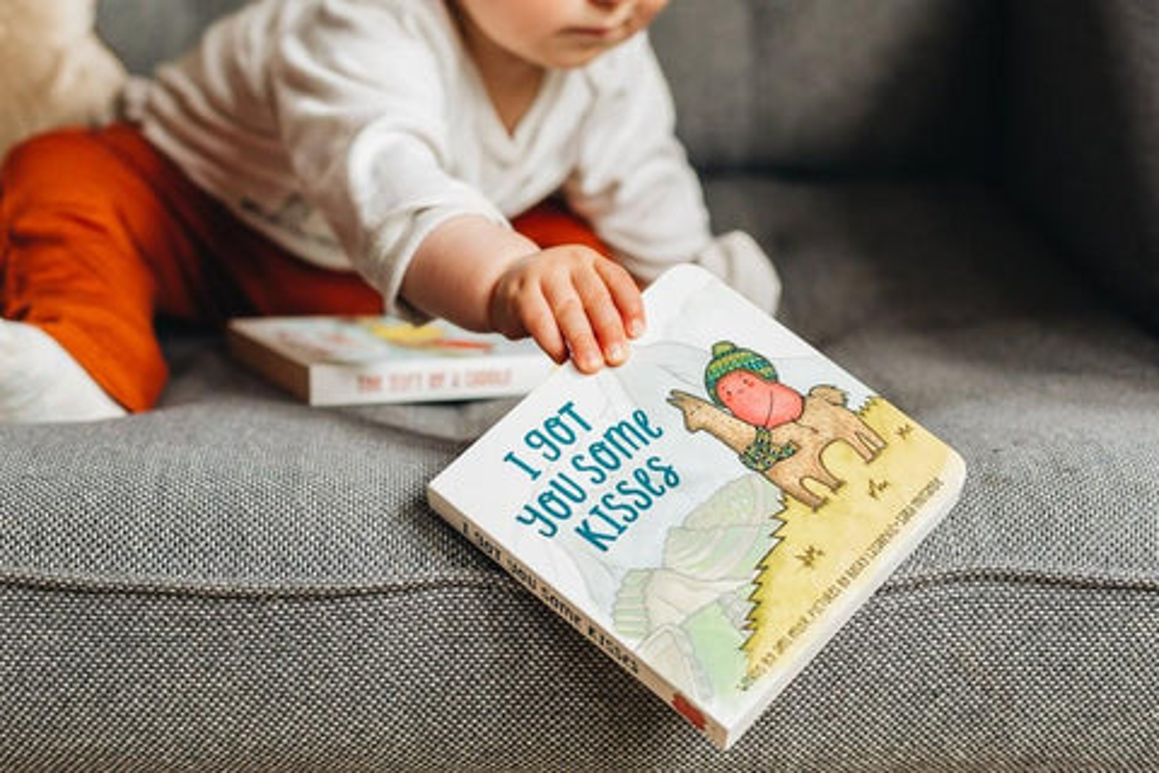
Tell me the actual length of the book spine at (580, 622).
1. 528 millimetres
2. 360 millimetres
3. 245 millimetres
4. 167 millimetres
4
distance from camera to the book cover at (703, 498)?
1. 1886 millimetres
2. 907 millimetres
2
